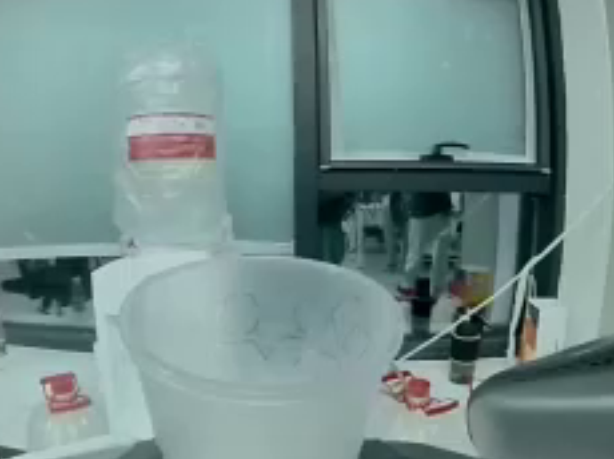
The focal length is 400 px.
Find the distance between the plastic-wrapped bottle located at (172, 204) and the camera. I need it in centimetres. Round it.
86 centimetres.
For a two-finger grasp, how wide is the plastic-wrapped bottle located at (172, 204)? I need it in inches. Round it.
8 inches.
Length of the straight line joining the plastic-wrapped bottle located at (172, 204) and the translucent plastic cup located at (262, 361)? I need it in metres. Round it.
0.78 metres.
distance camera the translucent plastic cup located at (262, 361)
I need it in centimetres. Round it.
12 centimetres.
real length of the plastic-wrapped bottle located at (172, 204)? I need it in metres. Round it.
0.43 metres.
